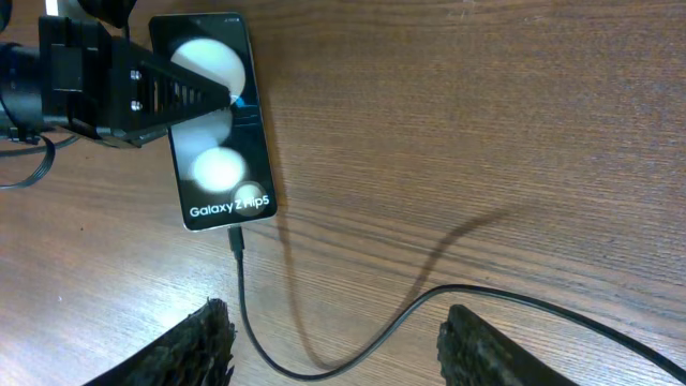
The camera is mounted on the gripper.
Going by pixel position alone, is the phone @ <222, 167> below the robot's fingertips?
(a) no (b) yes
a
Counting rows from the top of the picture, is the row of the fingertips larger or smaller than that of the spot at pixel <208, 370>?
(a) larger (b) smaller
b
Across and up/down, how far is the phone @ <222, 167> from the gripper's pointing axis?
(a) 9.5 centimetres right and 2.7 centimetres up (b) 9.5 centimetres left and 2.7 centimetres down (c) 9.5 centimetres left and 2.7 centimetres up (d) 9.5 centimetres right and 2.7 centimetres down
b
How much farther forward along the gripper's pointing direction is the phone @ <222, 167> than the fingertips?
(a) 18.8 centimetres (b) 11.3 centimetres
a
